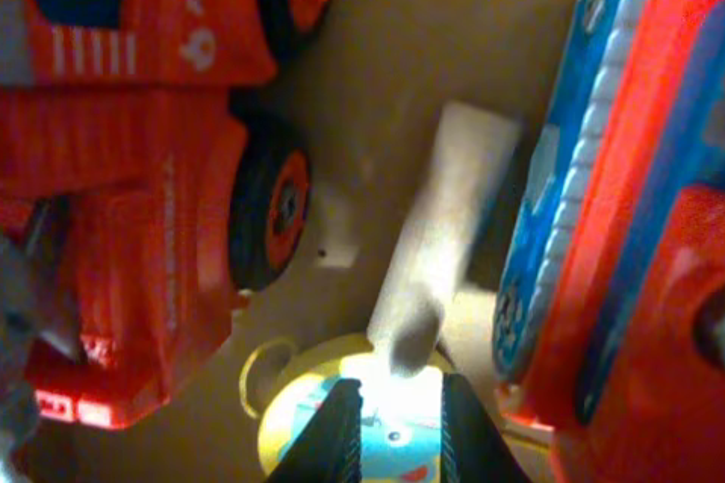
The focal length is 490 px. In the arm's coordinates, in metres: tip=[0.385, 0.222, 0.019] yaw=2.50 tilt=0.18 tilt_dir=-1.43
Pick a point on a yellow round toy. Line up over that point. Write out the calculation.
Yellow round toy: at (401, 400)
Spot straight below the gripper: (391, 374)
Offset right in the picture: about 0.002 m
Offset up in the picture: about -0.006 m
Picture right, in the arm's axes = (cos(yaw), sin(yaw)) = (cos(2.50), sin(2.50)) = (-0.801, 0.598)
Picture up, in the arm's axes = (-sin(yaw), cos(yaw)) = (-0.598, -0.801)
Move = offset right * picture right + offset up * picture up = 0.002 * (-0.801, 0.598) + (-0.006) * (-0.598, -0.801) = (0.002, 0.006) m
Target = tip + move = (0.385, 0.222) + (0.002, 0.006) = (0.387, 0.228) m
Length of the move = sqrt(0.002^2 + 0.006^2) = 0.006 m
Lined up before the move (within 0.02 m)? 0.006 < 0.02, so yes
